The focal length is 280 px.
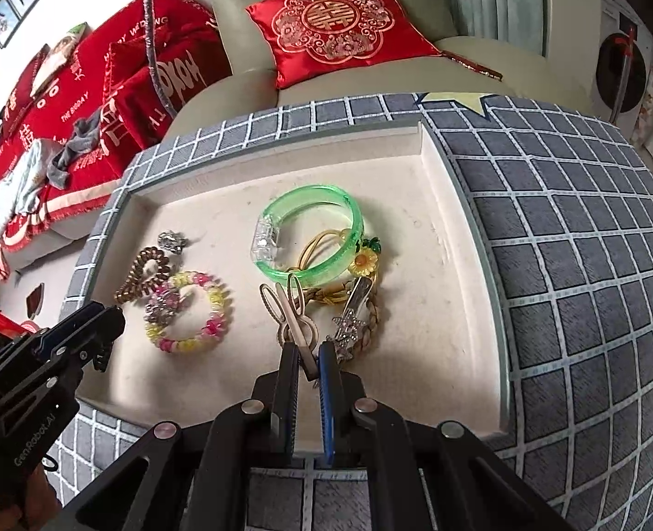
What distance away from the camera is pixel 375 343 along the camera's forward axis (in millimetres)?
150

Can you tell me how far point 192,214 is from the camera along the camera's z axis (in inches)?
9.27

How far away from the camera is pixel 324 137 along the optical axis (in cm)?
20.6

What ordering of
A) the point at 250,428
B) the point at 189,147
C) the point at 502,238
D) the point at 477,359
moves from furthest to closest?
the point at 189,147 > the point at 502,238 > the point at 477,359 > the point at 250,428

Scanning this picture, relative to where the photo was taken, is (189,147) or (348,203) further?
(189,147)

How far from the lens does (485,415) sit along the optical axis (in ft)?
0.36

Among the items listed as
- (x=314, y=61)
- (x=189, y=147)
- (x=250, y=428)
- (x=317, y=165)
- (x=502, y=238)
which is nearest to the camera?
(x=250, y=428)

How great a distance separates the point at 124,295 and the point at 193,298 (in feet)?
0.23

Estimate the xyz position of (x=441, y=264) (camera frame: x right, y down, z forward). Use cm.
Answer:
(7.1, -0.1, 16.6)

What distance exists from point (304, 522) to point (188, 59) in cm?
122.5

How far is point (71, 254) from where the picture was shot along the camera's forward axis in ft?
4.05

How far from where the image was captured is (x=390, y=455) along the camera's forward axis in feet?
0.18

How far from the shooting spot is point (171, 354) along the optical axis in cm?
16.9

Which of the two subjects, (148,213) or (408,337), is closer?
(408,337)

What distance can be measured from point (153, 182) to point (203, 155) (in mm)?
85

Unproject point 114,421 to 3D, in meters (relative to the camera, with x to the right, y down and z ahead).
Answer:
(-0.167, 0.123, 0.152)

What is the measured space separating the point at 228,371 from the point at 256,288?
0.06 meters

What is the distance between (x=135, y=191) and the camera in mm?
239

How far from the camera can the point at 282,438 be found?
0.07m

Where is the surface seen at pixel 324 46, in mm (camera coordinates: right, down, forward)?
(8, -520, 526)

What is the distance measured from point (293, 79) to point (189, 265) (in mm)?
575

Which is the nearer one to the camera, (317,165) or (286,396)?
(286,396)

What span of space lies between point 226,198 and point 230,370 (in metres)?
0.15
